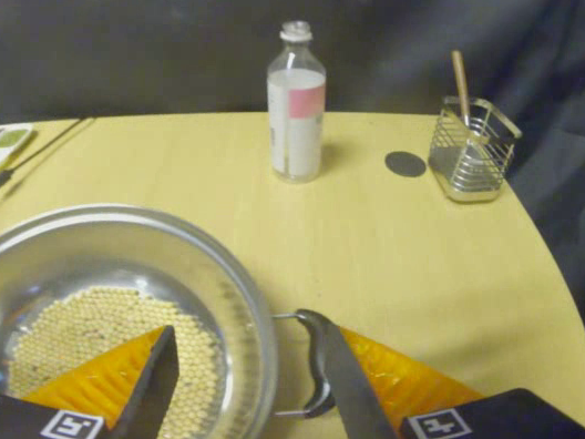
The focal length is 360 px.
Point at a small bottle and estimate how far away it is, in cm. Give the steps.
Pixel: (293, 73)
Edge pixels: (268, 101), (324, 101)
Span in pixels = 324 - 268 = 56 px
Physical span ≈ 5.8 cm
Distance from the camera = focal length * physical span / span in pixels = 360 * 5.8 / 56 = 37.3 cm
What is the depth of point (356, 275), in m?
0.303
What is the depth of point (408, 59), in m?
0.464
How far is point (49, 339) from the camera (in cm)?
25.6
